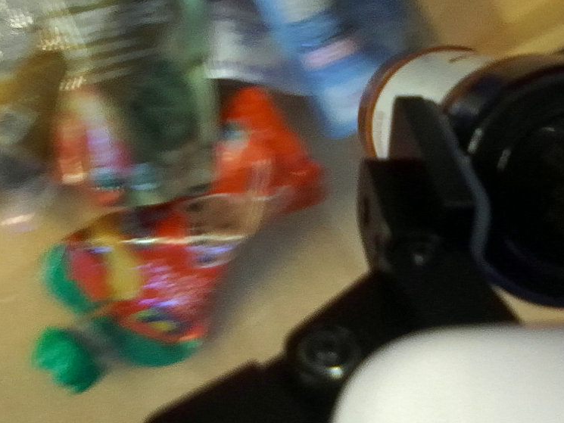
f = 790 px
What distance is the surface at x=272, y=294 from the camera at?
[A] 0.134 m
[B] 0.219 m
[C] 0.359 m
[C]

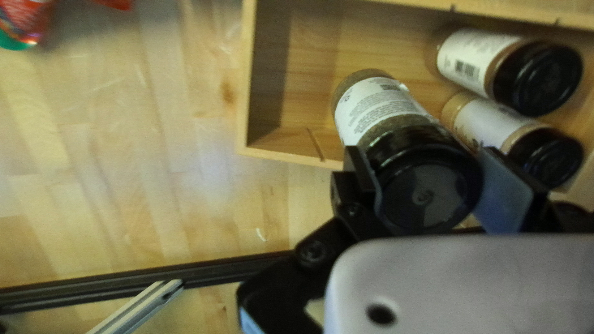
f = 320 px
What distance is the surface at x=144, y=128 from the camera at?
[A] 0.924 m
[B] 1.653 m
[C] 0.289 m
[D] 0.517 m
[C]

